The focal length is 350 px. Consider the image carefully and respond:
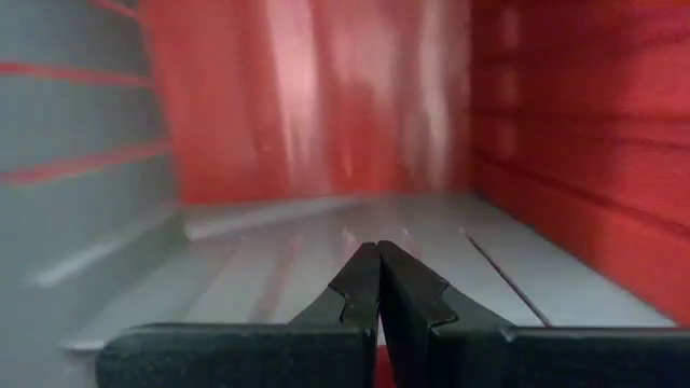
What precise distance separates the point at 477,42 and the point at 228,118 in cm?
20.2

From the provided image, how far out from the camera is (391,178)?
296 millimetres

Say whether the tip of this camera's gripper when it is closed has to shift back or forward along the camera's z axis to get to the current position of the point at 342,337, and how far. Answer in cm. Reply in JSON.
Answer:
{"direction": "back", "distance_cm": 7.5}

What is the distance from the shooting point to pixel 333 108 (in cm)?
28.1

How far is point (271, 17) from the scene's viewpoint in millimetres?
265

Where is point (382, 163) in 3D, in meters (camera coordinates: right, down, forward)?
(0.029, -0.029, 0.292)

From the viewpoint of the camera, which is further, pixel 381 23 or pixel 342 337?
pixel 381 23

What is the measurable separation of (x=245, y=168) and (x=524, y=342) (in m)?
0.28

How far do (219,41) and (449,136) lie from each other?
19.6 cm

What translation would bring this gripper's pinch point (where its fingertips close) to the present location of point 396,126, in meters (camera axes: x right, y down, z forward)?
(0.029, -0.077, 0.175)

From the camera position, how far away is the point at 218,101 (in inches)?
10.95

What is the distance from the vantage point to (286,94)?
27.9 cm

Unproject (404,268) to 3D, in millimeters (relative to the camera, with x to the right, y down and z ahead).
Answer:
(14, 17, 83)

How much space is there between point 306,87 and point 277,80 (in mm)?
24

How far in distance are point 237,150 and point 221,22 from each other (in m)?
0.10

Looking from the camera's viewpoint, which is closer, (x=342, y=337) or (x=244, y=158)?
(x=342, y=337)

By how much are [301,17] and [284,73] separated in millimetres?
43

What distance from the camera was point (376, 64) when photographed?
0.27m

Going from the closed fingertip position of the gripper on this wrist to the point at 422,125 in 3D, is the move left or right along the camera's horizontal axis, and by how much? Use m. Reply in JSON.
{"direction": "right", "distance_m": 0.050}

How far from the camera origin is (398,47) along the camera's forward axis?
26.9 centimetres

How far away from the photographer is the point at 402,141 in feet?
0.94

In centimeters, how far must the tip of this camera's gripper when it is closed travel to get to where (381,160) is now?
19.0

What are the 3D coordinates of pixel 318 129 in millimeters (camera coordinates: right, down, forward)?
(-24, -55, 286)

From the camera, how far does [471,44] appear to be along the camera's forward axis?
26.6 cm
